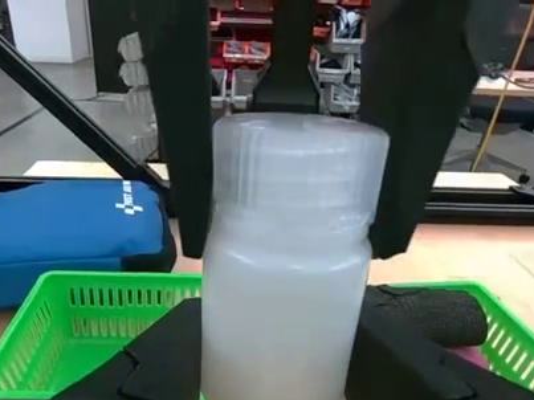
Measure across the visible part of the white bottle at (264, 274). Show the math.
Real size ≈ 3.0 cm
Opposite edges: (205, 270), (365, 282)
Size in pixels = √((365 − 205)² + (282 − 270)²) = 160 px
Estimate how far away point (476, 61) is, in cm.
6.7
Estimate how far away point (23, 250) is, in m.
0.32
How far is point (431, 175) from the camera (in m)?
0.07
